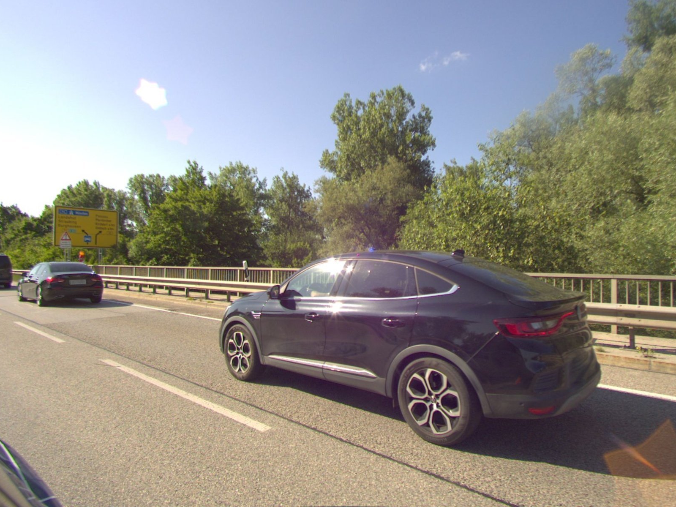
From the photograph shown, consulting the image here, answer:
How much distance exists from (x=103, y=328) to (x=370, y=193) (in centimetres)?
3061

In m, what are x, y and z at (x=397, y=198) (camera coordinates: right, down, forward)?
(5.22, -4.65, 36.41)

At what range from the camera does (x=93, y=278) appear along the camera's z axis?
13.9m

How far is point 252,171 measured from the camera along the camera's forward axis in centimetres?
7921

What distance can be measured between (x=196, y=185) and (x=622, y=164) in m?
27.4

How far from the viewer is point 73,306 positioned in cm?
1403

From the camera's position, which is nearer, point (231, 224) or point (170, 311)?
point (170, 311)

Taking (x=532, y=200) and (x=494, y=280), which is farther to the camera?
(x=532, y=200)

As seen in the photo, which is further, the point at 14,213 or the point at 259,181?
the point at 259,181

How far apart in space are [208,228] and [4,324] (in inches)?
766

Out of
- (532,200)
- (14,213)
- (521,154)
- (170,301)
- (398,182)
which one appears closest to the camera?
(532,200)

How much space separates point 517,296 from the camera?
9.88 feet

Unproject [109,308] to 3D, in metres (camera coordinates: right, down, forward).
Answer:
(-7.15, 1.66, 13.39)

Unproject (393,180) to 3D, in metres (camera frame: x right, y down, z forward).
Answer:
(4.82, -6.18, 36.53)

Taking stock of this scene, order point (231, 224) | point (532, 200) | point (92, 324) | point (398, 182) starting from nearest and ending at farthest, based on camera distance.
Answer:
1. point (532, 200)
2. point (92, 324)
3. point (231, 224)
4. point (398, 182)

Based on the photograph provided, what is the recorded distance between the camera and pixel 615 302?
3015mm

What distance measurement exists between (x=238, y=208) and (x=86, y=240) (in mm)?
10543

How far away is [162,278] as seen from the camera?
1568 centimetres

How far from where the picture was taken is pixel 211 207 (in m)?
28.4

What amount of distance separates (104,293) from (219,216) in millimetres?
19188

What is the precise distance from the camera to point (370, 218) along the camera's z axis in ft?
129

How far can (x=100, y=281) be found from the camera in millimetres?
14107

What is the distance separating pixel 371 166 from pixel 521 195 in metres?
33.7
